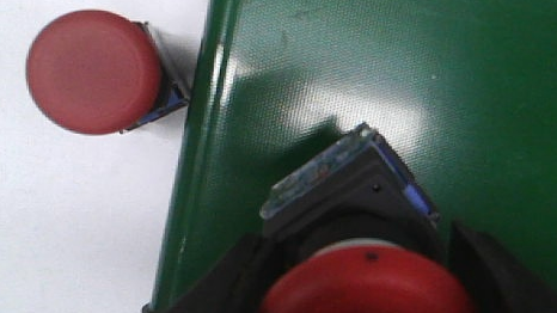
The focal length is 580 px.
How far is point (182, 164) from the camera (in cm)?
19.2
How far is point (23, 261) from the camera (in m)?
0.249
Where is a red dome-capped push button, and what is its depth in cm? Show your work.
Location: (92, 60)
Opposite edges: (93, 11), (93, 133)
Size in pixels = 133 − 11 = 122 px
Actual size ≈ 3.7 cm
Depth = focal length × actual size ÷ size in pixels = 580 × 3.7 ÷ 122 = 17.6 cm
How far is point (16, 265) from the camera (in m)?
0.249
